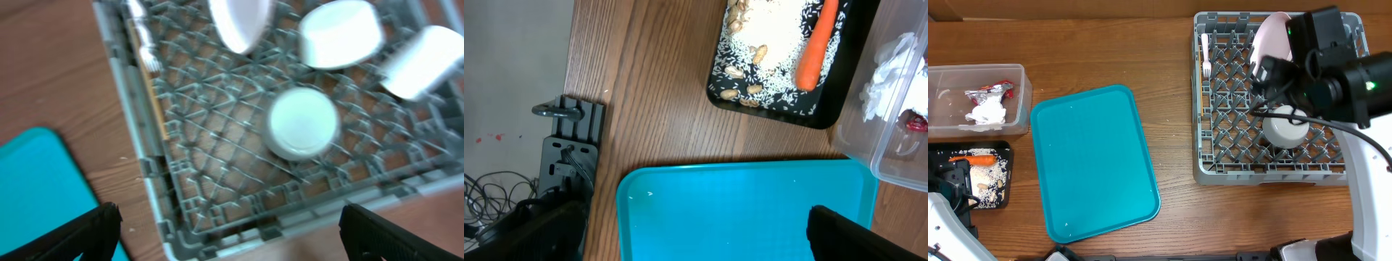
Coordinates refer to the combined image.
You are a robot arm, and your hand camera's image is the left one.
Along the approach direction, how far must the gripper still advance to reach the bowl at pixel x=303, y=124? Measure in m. 0.235 m.
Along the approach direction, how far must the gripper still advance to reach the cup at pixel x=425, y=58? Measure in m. 0.298 m.
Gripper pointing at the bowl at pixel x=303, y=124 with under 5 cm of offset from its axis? No.
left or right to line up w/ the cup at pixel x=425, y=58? Right.
